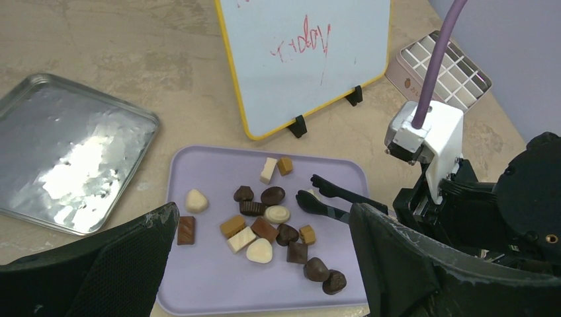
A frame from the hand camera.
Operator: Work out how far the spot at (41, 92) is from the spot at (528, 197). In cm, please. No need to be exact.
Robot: Approximately 53 cm
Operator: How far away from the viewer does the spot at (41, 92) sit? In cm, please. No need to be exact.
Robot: Approximately 39 cm
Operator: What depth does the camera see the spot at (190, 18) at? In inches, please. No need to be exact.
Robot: Approximately 21 in
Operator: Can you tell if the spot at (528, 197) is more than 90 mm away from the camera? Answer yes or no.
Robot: Yes
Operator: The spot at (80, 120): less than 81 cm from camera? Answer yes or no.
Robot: Yes
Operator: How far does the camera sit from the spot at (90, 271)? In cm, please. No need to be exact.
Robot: Approximately 8 cm
